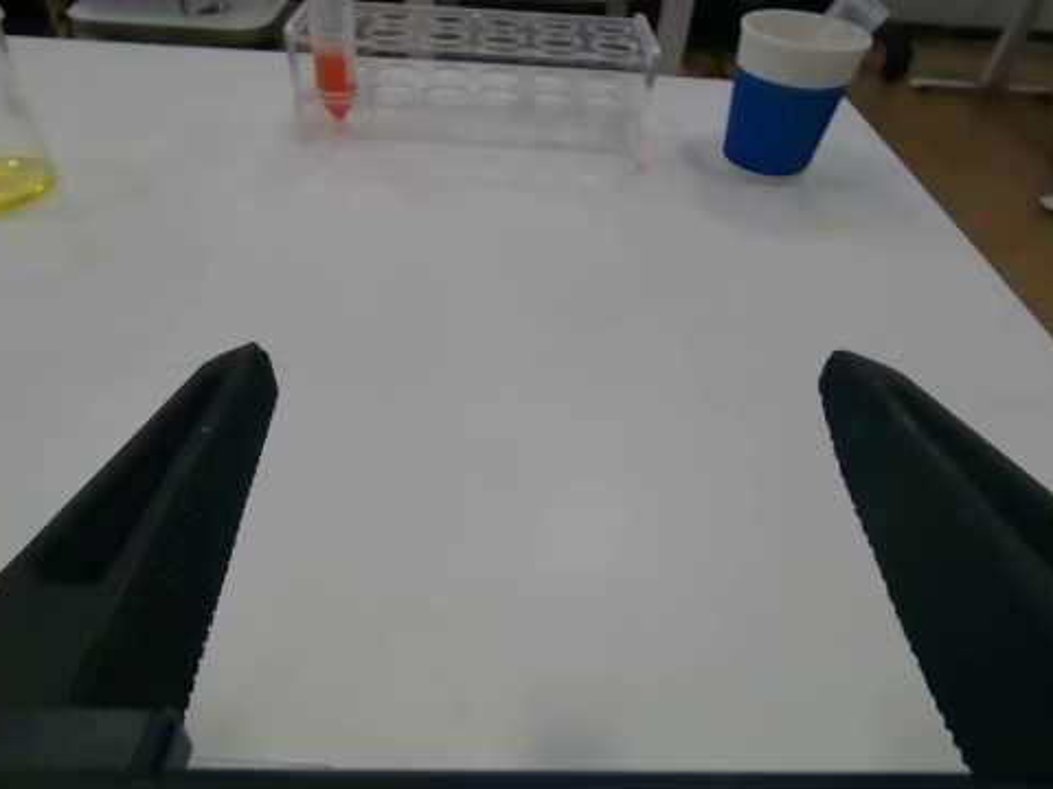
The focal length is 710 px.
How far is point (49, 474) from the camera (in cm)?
28.2
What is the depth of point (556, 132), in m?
0.519
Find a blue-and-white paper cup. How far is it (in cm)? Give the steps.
Location: (804, 47)
Edge pixels: (733, 86), (839, 101)
Apparent span = sqrt((839 - 733)^2 + (101 - 86)^2) = 107 px
Actual span: about 6.6 cm
Distance = focal length * actual span / apparent span = 710 * 6.6 / 107 = 43.8 cm
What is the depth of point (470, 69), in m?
0.529
